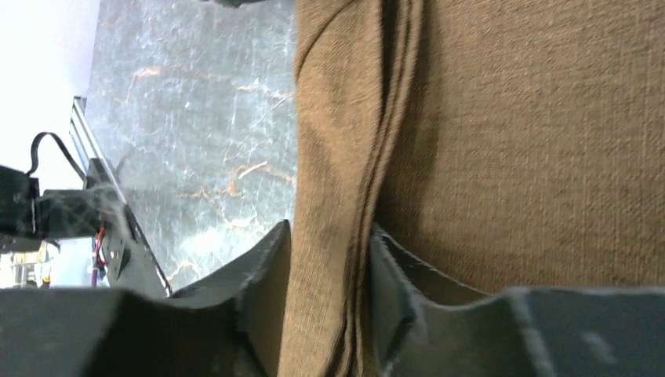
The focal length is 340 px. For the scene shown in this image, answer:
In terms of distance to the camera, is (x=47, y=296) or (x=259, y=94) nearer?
(x=47, y=296)

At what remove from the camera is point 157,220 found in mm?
344

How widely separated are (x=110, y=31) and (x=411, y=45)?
0.505 m

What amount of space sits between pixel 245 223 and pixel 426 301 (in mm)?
186

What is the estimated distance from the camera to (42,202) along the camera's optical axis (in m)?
0.389

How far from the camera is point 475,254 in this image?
0.118 m

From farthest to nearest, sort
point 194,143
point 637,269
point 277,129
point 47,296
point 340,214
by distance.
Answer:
point 194,143
point 277,129
point 340,214
point 637,269
point 47,296

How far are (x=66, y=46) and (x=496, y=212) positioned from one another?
728mm

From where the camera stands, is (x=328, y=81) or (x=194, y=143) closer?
(x=328, y=81)

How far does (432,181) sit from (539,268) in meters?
0.045

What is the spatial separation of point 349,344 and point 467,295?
0.081 m

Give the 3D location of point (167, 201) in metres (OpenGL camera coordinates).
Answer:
(-0.158, -0.011, -0.326)

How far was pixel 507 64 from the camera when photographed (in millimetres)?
113

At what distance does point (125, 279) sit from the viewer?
39.7 cm

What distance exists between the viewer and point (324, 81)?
0.153m

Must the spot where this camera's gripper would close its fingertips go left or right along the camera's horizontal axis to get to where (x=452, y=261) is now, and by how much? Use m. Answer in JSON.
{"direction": "right", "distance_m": 0.046}

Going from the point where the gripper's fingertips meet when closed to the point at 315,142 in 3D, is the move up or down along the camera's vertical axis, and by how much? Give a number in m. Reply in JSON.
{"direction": "up", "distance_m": 0.039}

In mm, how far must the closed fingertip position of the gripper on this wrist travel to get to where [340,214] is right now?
10

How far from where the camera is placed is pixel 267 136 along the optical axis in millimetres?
218

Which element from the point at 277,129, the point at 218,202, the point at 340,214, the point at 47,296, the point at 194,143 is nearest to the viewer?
the point at 47,296

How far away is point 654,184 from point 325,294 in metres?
0.118

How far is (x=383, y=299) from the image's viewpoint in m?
0.093

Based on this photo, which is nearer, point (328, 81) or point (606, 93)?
point (606, 93)

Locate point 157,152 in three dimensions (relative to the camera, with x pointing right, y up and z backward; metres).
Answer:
(-0.178, 0.038, -0.346)

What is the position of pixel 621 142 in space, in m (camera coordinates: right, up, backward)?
(0.082, 0.013, -0.094)

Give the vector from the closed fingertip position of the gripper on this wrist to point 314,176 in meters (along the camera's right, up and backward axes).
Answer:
(-0.006, 0.023, -0.009)

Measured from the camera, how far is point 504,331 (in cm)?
3.6
